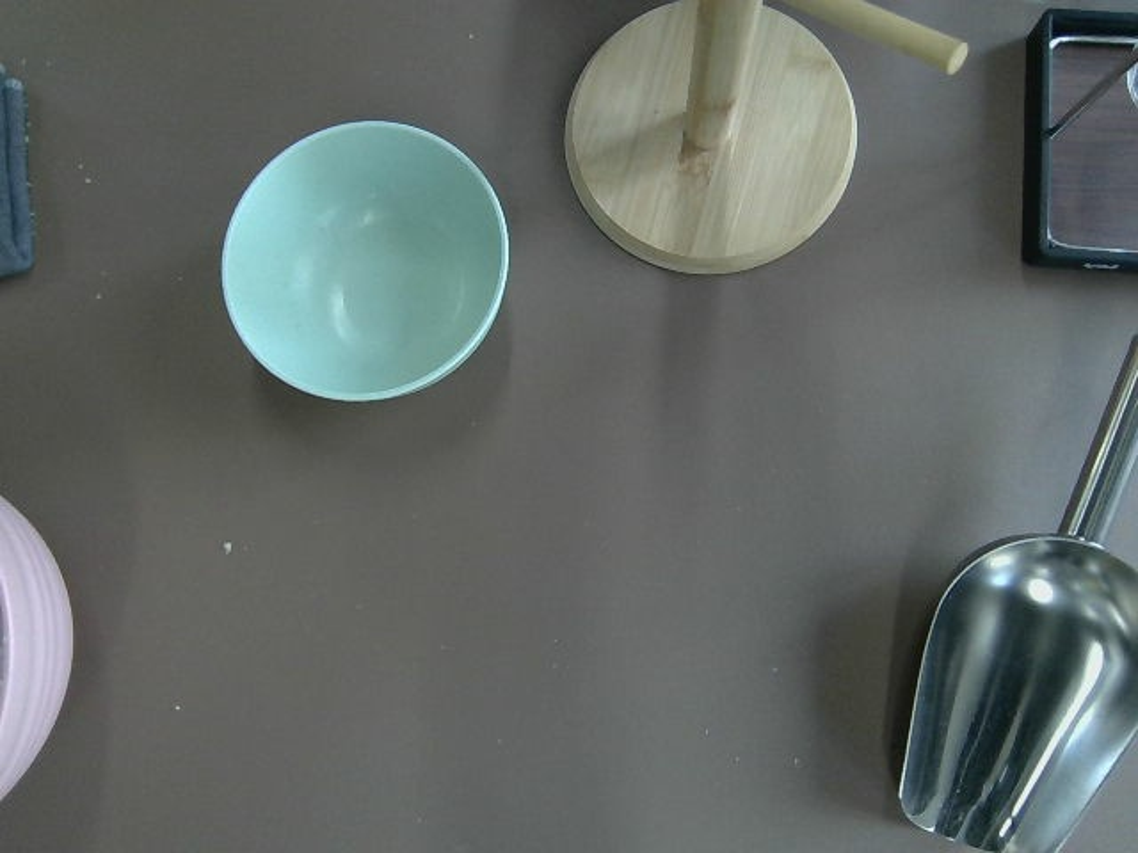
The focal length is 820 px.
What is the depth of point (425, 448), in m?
0.420
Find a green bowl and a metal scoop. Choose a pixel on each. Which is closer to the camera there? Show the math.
Green bowl: at (365, 256), depth ≈ 42.6 cm
Metal scoop: at (1025, 709), depth ≈ 35.8 cm
Compare the depths: 35.8 < 42.6
Closer: metal scoop
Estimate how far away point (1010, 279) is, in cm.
41.2
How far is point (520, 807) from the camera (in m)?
0.389
